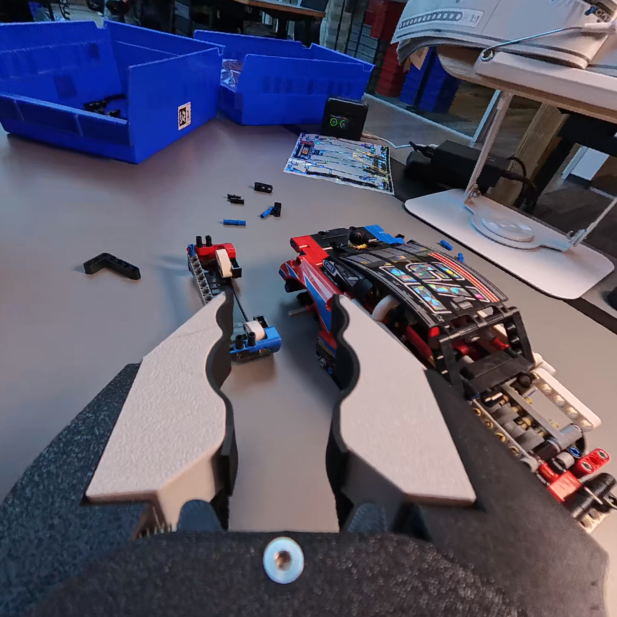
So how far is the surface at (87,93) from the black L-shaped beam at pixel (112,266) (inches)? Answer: Around 18.0 in, point to point.
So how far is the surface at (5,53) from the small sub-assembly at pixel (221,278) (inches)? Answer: Around 17.5 in, point to point.
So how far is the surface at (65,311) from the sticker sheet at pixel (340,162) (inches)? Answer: Around 17.7 in, point to point.
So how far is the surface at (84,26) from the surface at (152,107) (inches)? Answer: Around 10.3 in, point to point.
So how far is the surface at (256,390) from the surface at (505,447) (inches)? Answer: Around 6.3 in, point to point.
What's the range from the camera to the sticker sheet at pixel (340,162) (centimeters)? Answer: Estimated at 54.4 cm.
